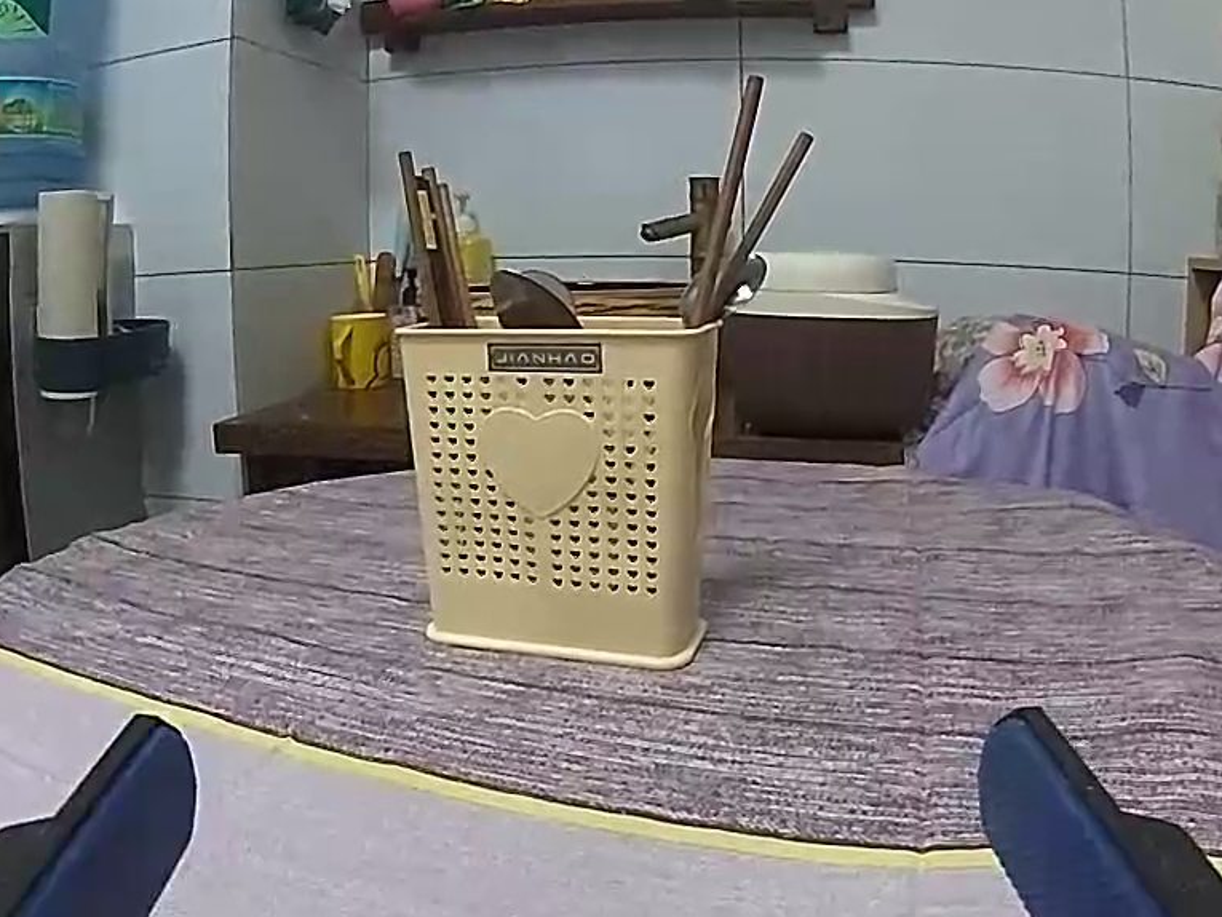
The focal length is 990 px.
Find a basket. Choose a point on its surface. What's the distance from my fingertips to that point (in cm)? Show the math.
Where the fingertips would meet: at (595, 711), depth ≈ 12.9 cm
Basket: at (561, 451), depth ≈ 43.4 cm
Ahead = object depth − fingertip depth = 43.4 − 12.9 = 30.5 cm
Right of the fingertips ≈ -1.2 cm
Down from the fingertips ≈ -3.2 cm
Total distance = √(ahead² + right² + down²) = √(30.5² + (-1.2)² + (-3.2)²) = 30.7 cm
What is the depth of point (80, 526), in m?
1.111
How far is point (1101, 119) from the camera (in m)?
1.260
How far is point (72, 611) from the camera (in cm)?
50.3
